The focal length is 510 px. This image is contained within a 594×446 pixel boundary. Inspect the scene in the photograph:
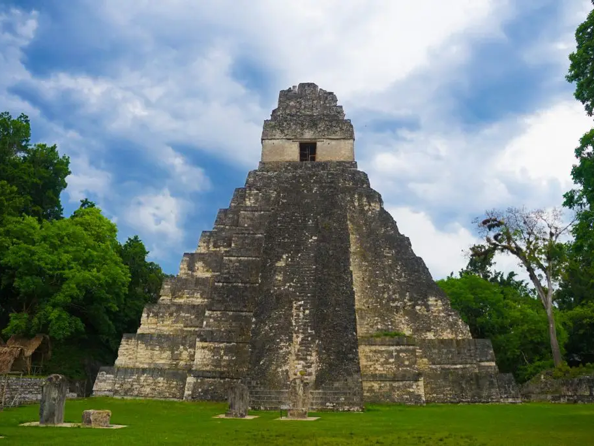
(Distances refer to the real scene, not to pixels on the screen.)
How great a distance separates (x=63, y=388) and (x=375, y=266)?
10101 mm

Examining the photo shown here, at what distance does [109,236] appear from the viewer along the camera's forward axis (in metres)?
26.7

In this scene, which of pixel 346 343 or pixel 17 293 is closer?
pixel 346 343

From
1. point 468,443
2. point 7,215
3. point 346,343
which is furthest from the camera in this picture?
point 7,215

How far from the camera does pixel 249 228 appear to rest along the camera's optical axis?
1732 centimetres

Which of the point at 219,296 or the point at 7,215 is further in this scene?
the point at 7,215

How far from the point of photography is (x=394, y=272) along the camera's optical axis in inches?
634

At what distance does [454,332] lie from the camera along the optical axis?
14.9 m

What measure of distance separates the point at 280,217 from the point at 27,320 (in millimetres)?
12073

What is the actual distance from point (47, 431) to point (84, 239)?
1709cm

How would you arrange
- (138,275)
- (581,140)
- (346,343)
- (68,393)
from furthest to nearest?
(138,275) > (68,393) > (346,343) > (581,140)

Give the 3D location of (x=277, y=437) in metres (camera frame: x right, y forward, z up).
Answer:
(-0.26, 6.79, -2.86)

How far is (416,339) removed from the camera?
14675 mm

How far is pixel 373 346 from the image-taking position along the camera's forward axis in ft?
44.5

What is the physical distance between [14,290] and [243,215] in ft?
43.5

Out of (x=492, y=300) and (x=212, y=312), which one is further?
(x=492, y=300)

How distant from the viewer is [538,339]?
2394 centimetres

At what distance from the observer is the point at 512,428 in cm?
818

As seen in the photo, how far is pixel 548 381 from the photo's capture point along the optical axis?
16542mm

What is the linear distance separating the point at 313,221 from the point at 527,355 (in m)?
14.5

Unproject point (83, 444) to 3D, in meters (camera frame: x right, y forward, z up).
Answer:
(-2.53, 6.02, -2.62)

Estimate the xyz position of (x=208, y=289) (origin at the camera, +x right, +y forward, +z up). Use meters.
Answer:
(-2.86, 16.55, -2.16)

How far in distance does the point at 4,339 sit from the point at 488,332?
22661 mm
